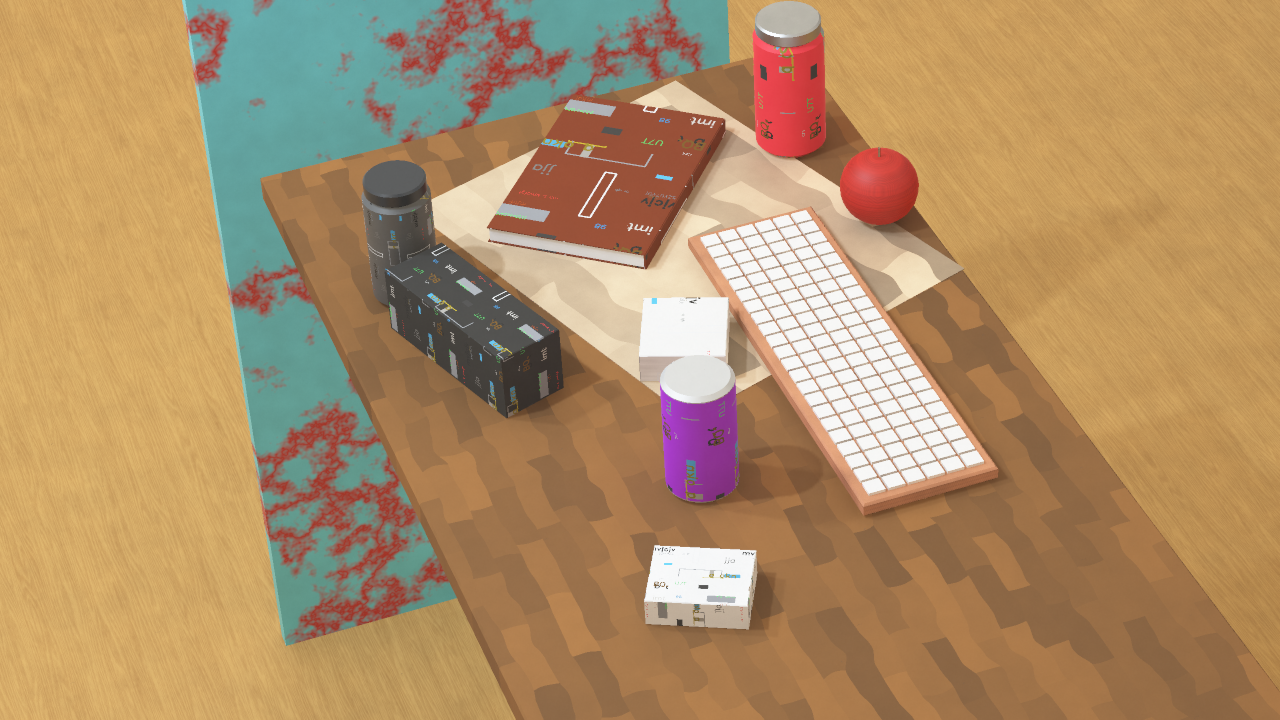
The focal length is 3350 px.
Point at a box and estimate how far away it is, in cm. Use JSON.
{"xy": [682, 332], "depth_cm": 312.4}
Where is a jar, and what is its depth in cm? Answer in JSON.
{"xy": [395, 217], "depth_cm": 314.9}
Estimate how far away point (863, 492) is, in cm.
295.8
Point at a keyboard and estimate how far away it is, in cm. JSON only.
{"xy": [842, 361], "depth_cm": 309.9}
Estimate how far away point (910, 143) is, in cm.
487.8
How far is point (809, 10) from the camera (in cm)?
332.8
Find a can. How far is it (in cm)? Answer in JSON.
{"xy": [699, 428], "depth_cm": 292.1}
